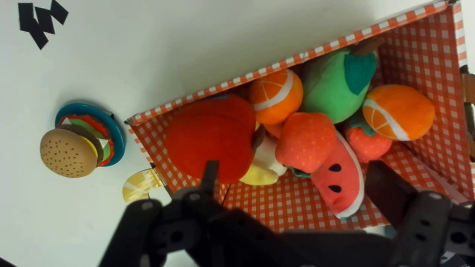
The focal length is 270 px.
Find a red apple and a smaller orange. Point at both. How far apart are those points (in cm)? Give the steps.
Red apple: pixel (213, 135), depth: about 20.1 cm
Smaller orange: pixel (398, 112), depth: about 22.6 cm
Offset across the image: about 15.2 cm
Depth offset = 22.6 - 20.1 = 2.5 cm
Distance = sqrt(offset across the image^2 + depth offset^2) = sqrt(15.2^2 + 2.5^2) = 15.4 cm
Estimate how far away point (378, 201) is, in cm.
14.3
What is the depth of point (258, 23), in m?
0.284
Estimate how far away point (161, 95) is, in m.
0.337
